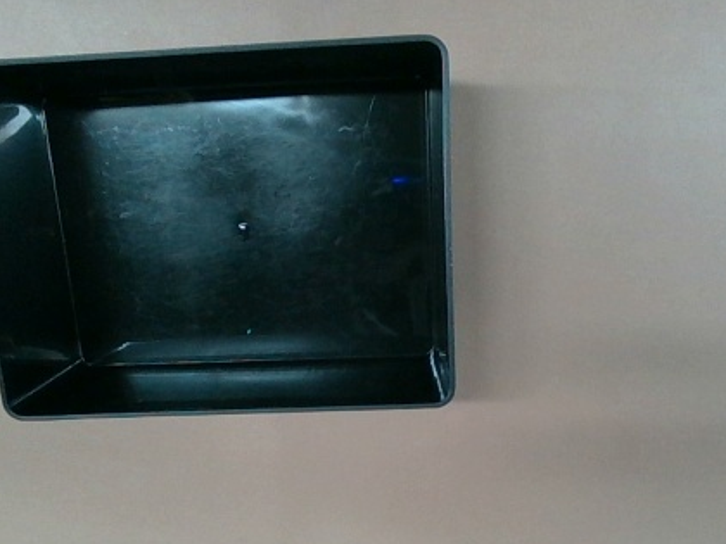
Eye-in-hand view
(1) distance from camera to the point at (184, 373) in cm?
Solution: around 53.9 cm
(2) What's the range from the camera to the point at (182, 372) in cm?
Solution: around 54.4 cm
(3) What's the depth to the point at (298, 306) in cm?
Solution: around 55.3 cm
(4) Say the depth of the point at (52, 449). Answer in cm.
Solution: around 58.9 cm
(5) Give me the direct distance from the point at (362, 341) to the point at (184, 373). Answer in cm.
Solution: around 14.6 cm
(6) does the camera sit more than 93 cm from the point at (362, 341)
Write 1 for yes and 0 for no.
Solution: 0
